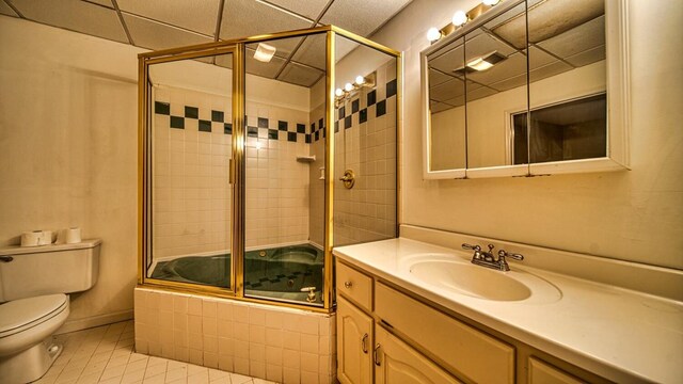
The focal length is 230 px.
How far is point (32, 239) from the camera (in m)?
1.580
